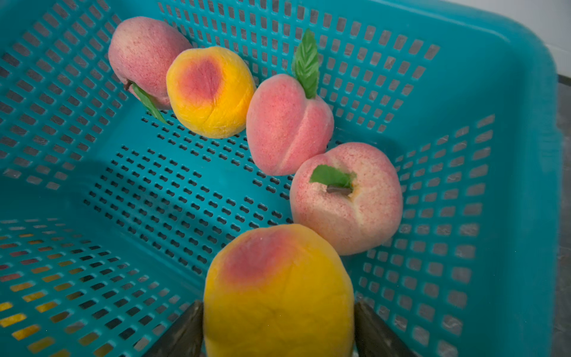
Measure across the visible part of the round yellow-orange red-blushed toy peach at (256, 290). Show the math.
Physical size ≈ 6.4 cm
Edges: (205, 290), (352, 290)
Apparent size = 352 − 205 = 147 px
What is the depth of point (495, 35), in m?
0.114
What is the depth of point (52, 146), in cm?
18.9
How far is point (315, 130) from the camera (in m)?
0.147
